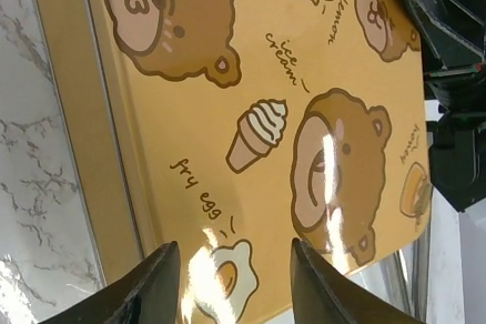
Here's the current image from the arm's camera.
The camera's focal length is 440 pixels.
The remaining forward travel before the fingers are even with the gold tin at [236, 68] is 7.2 cm.
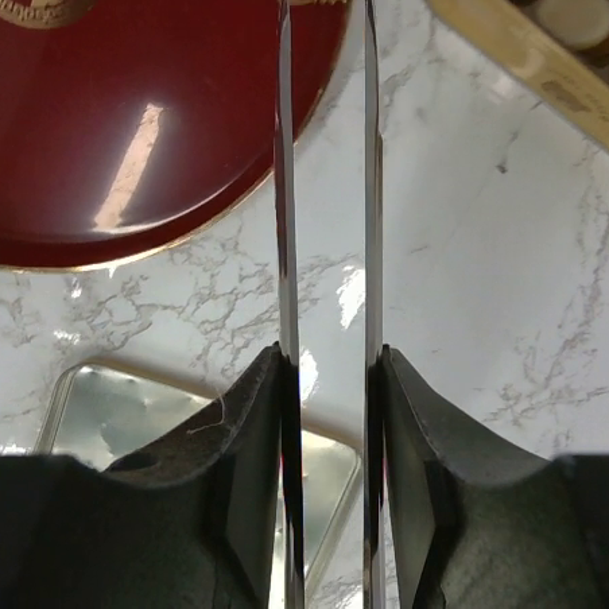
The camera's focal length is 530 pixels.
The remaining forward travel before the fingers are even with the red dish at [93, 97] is 16.0 cm.
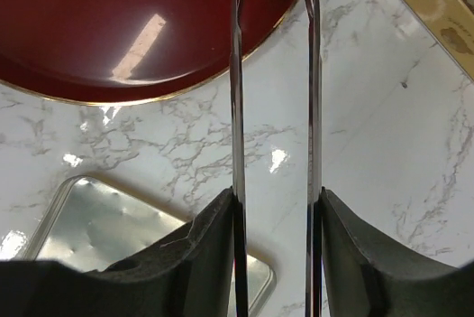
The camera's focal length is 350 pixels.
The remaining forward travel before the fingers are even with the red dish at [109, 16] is 14.5 cm.
